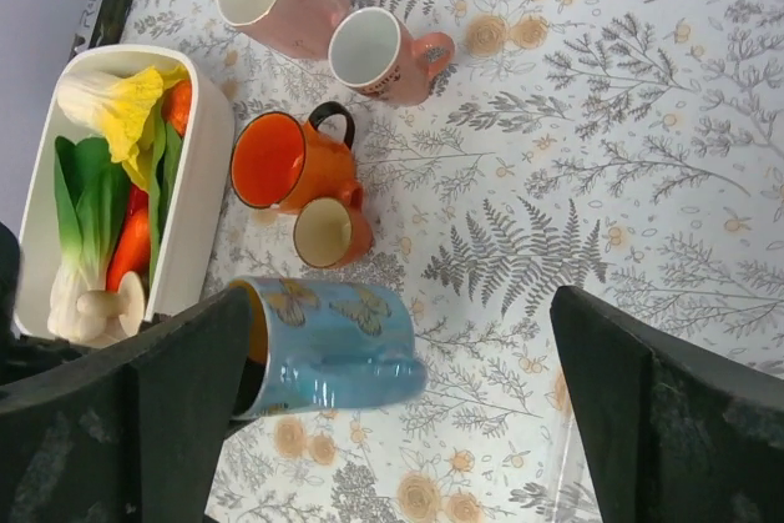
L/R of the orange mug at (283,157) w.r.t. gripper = left
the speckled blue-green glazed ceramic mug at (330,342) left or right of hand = left
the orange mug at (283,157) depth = 535 mm
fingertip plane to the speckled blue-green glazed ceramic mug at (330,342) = 69 mm
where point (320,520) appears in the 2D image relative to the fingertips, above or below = below
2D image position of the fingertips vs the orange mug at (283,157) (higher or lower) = lower
